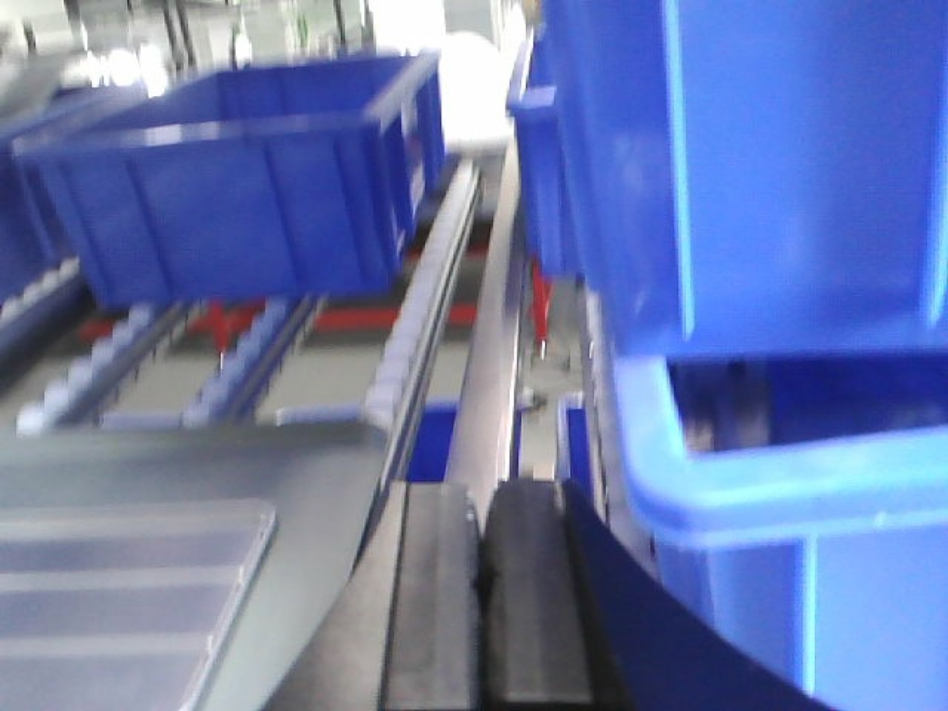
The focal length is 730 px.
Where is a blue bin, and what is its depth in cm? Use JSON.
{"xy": [252, 184], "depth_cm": 66.6}
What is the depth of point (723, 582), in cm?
21.3
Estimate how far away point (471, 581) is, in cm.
8.7
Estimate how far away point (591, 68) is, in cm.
21.7
